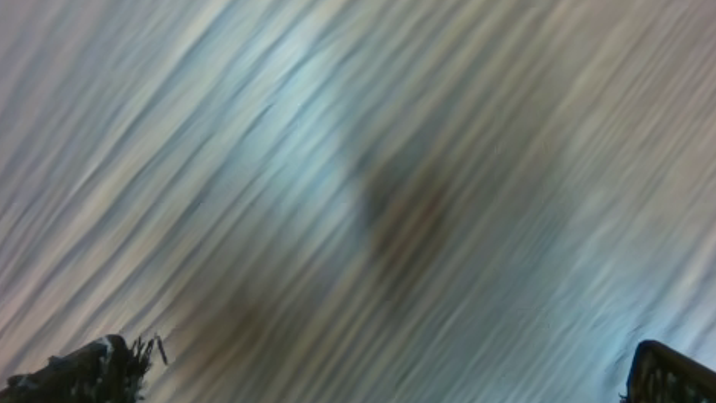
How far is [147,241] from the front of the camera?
153 mm

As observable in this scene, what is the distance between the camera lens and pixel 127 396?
95mm

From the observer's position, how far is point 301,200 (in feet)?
0.495

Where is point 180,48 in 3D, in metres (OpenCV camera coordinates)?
(-0.052, -0.045, 0.148)

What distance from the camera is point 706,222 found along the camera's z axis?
0.148 meters

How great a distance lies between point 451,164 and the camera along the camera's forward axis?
149 millimetres

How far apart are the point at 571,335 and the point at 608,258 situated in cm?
2.7

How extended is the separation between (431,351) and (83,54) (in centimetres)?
13.7

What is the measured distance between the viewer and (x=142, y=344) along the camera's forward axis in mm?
156

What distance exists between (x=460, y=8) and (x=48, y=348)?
161mm

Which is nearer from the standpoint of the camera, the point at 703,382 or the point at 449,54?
the point at 703,382

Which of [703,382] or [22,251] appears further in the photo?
[22,251]

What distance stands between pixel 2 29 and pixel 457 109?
135 millimetres

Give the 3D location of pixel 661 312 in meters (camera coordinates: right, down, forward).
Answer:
(0.096, 0.035, 0.151)

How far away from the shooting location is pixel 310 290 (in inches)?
6.04

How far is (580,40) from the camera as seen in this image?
14.4 centimetres

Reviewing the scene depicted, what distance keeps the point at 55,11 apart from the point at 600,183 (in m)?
0.171

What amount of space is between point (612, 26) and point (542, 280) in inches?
3.17

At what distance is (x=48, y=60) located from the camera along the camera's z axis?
0.149m

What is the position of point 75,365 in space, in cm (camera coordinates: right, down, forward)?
(-4.4, 2.5, 8.0)
